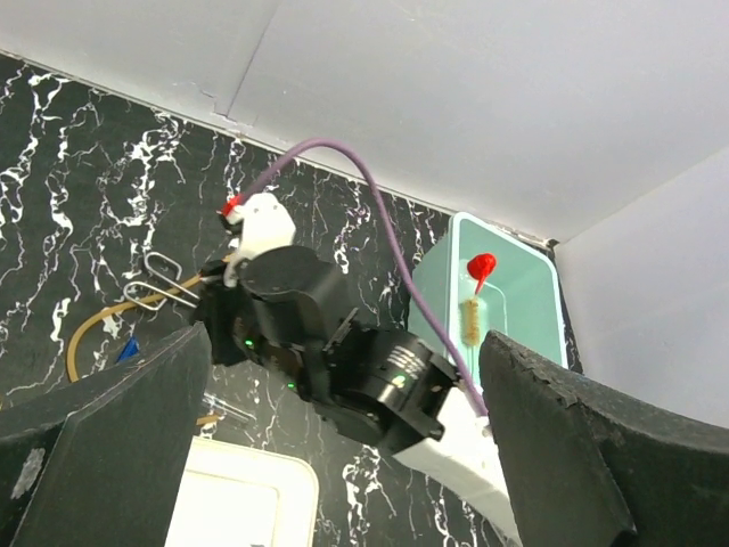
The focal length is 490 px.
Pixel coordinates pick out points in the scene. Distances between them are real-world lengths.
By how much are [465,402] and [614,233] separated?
2.705 ft

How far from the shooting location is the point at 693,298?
2.825 feet

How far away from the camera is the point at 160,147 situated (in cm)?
70.3

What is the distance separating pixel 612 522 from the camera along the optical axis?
0.250 feet

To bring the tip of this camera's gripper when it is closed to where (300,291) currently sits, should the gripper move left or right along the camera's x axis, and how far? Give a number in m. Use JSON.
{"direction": "left", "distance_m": 0.035}

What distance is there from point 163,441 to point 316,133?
2.509 feet

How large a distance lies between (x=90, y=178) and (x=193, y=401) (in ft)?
1.964

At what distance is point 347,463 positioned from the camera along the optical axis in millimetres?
628

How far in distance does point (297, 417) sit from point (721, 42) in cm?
79.4

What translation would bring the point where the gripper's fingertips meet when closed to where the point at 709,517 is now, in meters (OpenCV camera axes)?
(0.048, 0.009, -0.091)

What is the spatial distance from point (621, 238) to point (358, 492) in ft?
2.449

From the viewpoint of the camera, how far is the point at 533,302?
815 millimetres

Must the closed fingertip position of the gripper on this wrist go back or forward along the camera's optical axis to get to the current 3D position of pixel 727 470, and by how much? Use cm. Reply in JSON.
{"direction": "back", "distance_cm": 9.5}

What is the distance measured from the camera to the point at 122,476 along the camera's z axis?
0.092 metres

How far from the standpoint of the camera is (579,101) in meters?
0.806

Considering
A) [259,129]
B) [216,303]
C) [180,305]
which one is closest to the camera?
[216,303]

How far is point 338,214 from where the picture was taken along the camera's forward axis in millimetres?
826

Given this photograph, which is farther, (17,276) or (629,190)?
(629,190)

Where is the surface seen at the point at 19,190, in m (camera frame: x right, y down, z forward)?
(-0.411, -0.099, 0.570)

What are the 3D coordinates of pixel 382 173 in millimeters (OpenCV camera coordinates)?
(32, -185, 918)

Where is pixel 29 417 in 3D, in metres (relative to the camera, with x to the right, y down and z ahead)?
(-0.054, 0.023, 0.077)

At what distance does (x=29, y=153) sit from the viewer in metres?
0.598

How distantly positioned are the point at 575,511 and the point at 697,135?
98.3 centimetres

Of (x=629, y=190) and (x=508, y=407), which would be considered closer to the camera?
(x=508, y=407)

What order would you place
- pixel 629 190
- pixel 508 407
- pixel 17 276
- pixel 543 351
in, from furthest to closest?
pixel 629 190 → pixel 543 351 → pixel 17 276 → pixel 508 407

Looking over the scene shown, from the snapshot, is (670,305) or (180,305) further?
(670,305)

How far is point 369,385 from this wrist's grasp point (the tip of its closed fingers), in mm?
196
